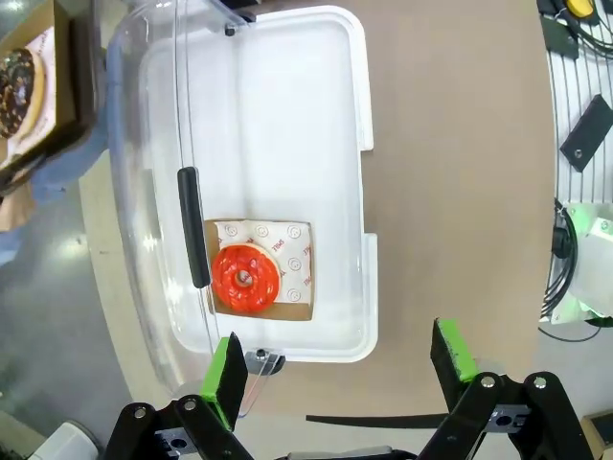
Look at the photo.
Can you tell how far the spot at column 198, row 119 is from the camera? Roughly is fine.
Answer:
approximately 425 mm
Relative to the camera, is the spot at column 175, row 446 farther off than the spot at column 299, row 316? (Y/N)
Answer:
N
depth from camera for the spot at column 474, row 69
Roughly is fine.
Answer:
approximately 359 mm
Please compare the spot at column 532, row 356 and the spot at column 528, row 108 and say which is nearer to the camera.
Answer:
the spot at column 528, row 108
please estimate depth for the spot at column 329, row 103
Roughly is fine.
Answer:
approximately 394 mm
